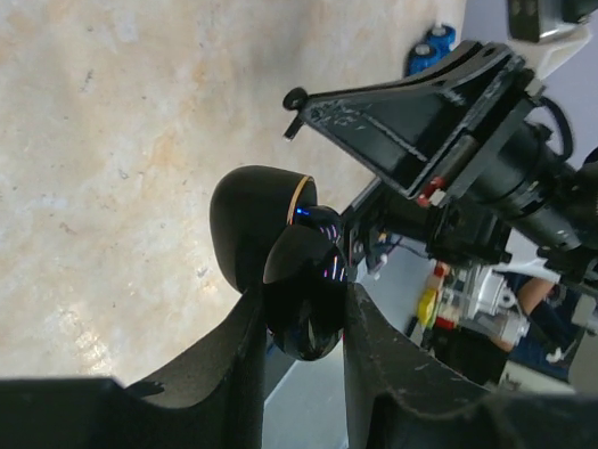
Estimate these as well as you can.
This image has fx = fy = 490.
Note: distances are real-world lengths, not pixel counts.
Prompt: Work out how far the spot at pixel 368,114 is from the spot at pixel 100,275. Answer in a sentence.
Response: The vector from the spot at pixel 368,114 to the spot at pixel 100,275 has a length of 0.175 meters.

Prompt: What is the Euclidean distance between the spot at pixel 353,285 and the spot at pixel 103,339? Answer in a sentence.
Response: The actual distance between the spot at pixel 353,285 and the spot at pixel 103,339 is close to 0.190 meters.

Prompt: camera to the spot at pixel 407,212 distance pls
Answer in a sentence.
Response: Relative to the camera, the spot at pixel 407,212 sits at a depth of 0.577 meters.

Prompt: the depth at the spot at pixel 38,233? Answer in a sentence.
Response: The distance from the camera to the spot at pixel 38,233 is 0.222 meters.

Prompt: Give me the depth of the spot at pixel 103,339. Answer in a sentence.
Response: Relative to the camera, the spot at pixel 103,339 sits at a depth of 0.278 meters.

Prompt: Work out how far the spot at pixel 368,114 is from the camera's viewpoint. Answer in a sentence.
Response: The depth of the spot at pixel 368,114 is 0.290 meters.

Prompt: I want to know how far the spot at pixel 106,30 is from the camera. Answer in a sentence.
Response: The distance between the lens and the spot at pixel 106,30 is 0.221 meters.

Prompt: The spot at pixel 353,285 vs the spot at pixel 100,275: is the first one farther from the camera? (Y/N)
Response: N.

